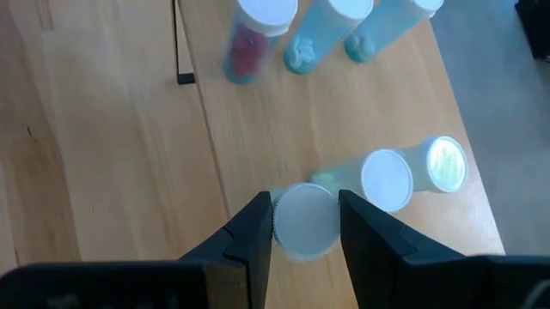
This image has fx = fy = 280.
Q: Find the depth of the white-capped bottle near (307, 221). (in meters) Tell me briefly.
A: Looking through the camera, the white-capped bottle near (307, 221) is about 0.097 m away.
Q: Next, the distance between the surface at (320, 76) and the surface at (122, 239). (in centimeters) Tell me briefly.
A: The distance of the surface at (320, 76) from the surface at (122, 239) is about 22.9 cm.
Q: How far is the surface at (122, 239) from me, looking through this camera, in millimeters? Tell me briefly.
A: Looking through the camera, the surface at (122, 239) is about 257 mm away.
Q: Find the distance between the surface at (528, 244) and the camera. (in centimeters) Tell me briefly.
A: From the lens, the surface at (528, 244) is about 160.5 cm away.
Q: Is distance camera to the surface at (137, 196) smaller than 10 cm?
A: Nope.
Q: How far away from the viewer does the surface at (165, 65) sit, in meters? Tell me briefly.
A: The surface at (165, 65) lies at roughly 0.298 m from the camera.
